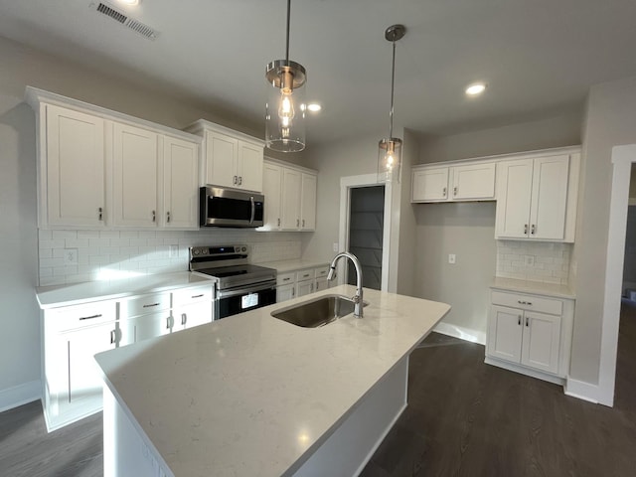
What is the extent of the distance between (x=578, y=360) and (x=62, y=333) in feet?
13.5

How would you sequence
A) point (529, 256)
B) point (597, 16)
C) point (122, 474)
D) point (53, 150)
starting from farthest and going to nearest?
point (529, 256)
point (53, 150)
point (597, 16)
point (122, 474)

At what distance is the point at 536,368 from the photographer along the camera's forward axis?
9.02 feet

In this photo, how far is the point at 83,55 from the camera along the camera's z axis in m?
2.17

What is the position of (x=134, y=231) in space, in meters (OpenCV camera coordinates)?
(-1.76, -0.07, 2.68)

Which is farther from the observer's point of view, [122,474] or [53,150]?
[53,150]

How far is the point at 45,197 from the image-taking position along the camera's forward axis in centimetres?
199

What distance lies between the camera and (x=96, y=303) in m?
2.03

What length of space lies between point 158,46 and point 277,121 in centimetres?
142

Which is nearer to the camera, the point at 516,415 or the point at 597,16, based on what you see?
the point at 597,16

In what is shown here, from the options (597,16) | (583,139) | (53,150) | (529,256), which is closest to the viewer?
(597,16)

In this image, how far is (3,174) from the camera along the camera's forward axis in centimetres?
207

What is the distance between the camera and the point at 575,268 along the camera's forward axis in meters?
2.54

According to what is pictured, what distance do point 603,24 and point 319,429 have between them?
267 centimetres

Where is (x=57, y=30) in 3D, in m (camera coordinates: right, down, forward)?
(-1.77, -1.41, 1.89)

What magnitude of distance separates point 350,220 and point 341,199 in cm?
40

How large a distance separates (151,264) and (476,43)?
3324mm

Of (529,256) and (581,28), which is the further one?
(529,256)

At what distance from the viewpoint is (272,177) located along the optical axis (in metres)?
3.69

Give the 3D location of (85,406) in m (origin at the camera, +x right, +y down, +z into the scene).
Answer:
(-1.72, 1.25, 2.07)

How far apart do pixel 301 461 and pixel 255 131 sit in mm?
3830

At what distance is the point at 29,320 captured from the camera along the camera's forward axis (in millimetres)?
2219

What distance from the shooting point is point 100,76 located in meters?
2.45
